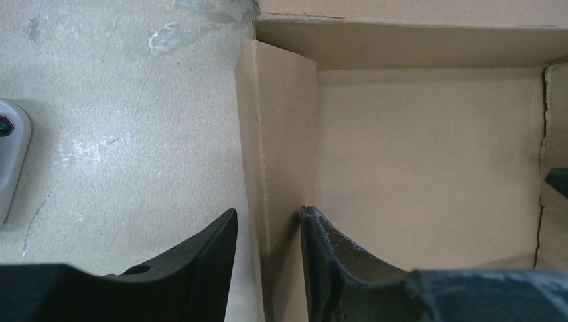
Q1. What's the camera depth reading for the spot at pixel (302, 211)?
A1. Roughly 13.5 cm

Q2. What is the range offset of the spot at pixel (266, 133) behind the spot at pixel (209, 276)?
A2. Roughly 3.9 cm

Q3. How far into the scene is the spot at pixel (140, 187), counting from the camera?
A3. Roughly 16.2 cm

